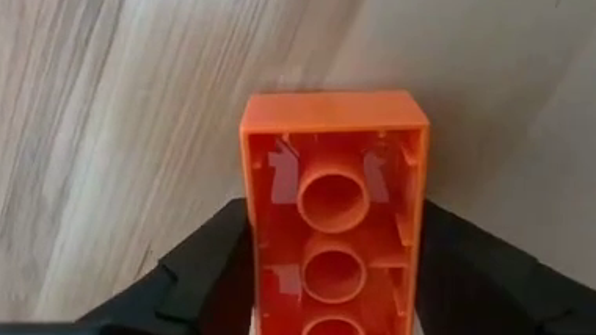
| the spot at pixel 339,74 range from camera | 4.2 inches |
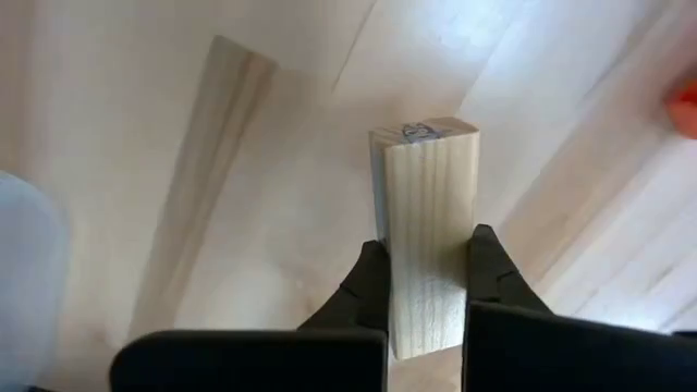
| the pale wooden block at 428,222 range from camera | 3.8 inches |
